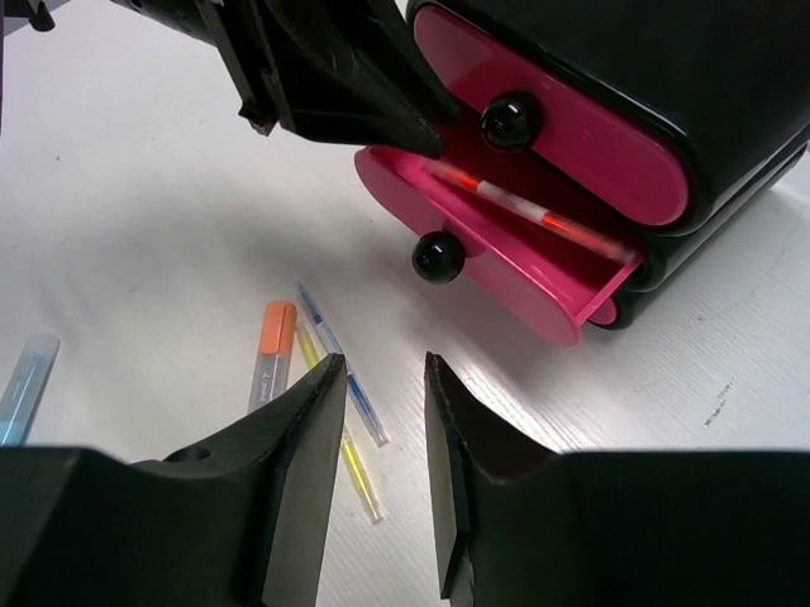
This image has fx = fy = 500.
Depth to the black knob at [439, 253], please. (in cm) Number only.
Answer: 27.6
With 5 centimeters more along my pointing direction, would I still be short of the orange marker at [271, 373]? Yes or no?
Answer: yes
What's the horizontal offset of the blue marker at [29, 378] from the tool tip in this view, in cm?
Answer: 28.5 to the left
